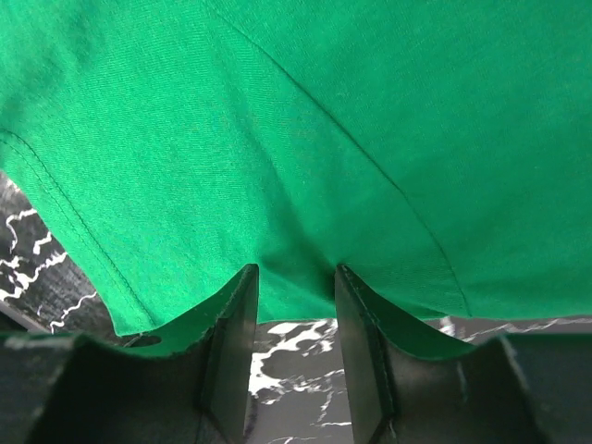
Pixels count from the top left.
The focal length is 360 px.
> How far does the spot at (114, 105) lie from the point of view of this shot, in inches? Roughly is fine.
5 inches.
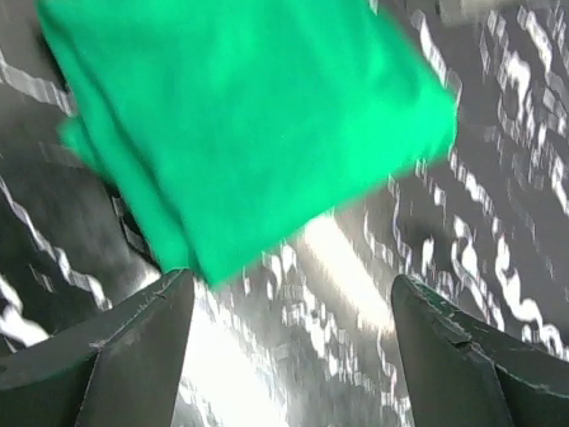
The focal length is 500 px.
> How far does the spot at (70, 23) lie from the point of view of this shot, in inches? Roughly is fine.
10 inches.
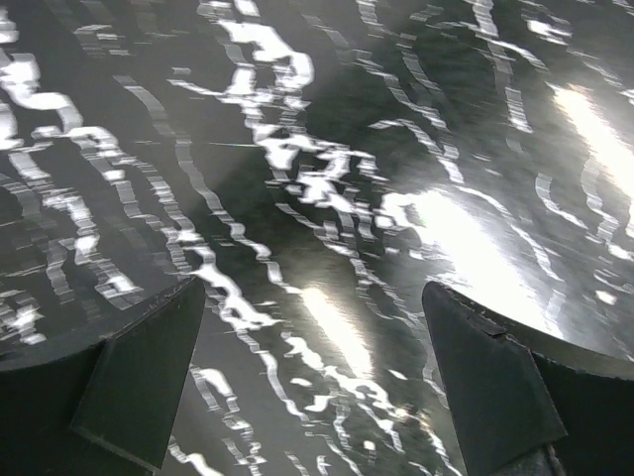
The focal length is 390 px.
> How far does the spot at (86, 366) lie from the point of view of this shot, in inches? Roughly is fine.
3 inches.
